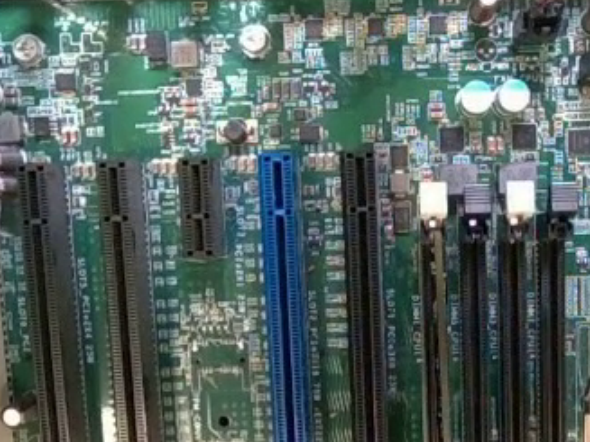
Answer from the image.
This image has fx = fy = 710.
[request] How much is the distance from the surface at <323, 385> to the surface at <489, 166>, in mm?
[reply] around 73 millimeters
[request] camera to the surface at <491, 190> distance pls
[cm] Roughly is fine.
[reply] around 18 centimeters
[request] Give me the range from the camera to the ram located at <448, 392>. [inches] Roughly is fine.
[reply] around 7 inches
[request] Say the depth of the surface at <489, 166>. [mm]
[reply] around 184 millimeters
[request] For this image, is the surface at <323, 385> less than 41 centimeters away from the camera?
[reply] yep
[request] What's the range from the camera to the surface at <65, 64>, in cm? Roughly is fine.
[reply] around 20 centimeters
